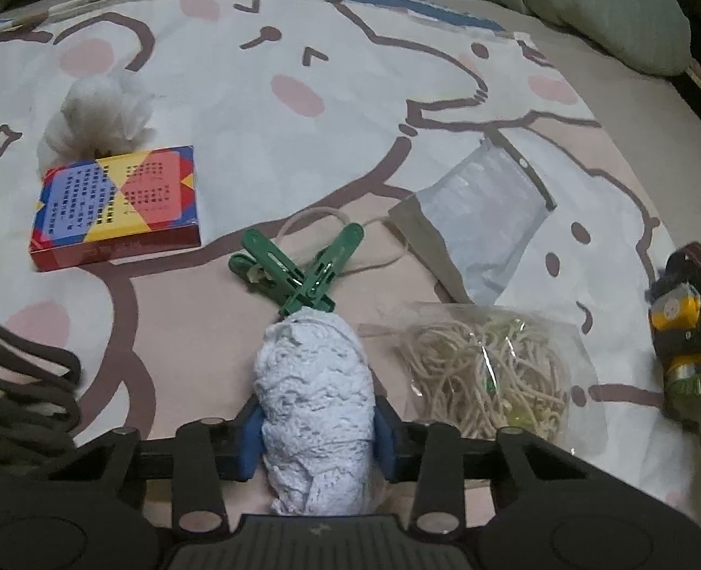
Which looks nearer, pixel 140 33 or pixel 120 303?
pixel 120 303

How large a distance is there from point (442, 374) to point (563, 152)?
28.8 centimetres

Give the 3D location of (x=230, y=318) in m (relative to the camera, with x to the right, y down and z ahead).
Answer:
(-0.054, 0.015, 0.176)

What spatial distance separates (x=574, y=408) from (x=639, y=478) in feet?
0.266

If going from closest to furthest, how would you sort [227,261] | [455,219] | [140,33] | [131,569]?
1. [131,569]
2. [227,261]
3. [455,219]
4. [140,33]

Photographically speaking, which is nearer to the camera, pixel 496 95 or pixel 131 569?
pixel 131 569

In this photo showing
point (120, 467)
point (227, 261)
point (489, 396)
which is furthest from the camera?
point (227, 261)

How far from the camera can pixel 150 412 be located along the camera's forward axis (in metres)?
0.146

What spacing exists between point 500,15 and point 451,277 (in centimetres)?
59.7

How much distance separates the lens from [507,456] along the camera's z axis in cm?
8.4

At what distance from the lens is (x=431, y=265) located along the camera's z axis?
8.58 inches

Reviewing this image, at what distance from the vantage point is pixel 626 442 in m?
0.202

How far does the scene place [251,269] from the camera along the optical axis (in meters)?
0.180

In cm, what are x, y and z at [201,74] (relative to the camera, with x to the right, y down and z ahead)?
(-10.4, -15.4, 24.9)

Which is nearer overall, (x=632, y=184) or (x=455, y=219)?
(x=455, y=219)

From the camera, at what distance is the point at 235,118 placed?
0.788ft

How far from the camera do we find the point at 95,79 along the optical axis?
16.8 cm

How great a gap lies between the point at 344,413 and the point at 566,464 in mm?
72

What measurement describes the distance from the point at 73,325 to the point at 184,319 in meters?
0.055

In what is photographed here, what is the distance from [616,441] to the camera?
0.658 ft

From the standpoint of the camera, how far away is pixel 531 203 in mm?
262

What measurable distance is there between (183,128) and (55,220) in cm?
10.2

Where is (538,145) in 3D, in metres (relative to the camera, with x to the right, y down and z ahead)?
(0.174, -0.130, 0.328)
